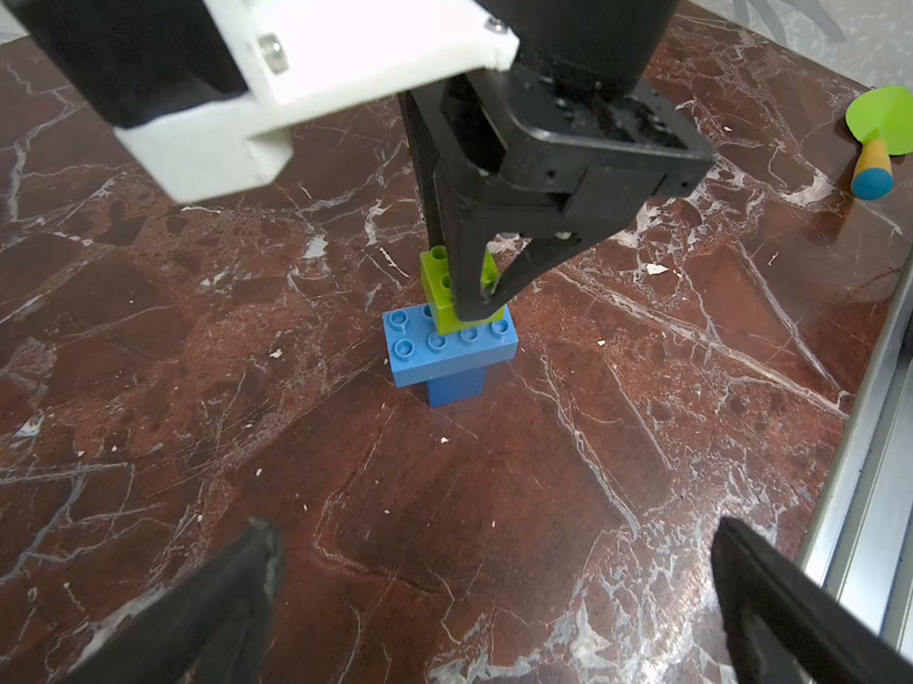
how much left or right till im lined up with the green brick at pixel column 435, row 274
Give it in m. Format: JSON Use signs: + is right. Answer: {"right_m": -0.027}
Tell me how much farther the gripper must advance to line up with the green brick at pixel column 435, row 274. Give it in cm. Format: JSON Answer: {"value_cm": 11.3}
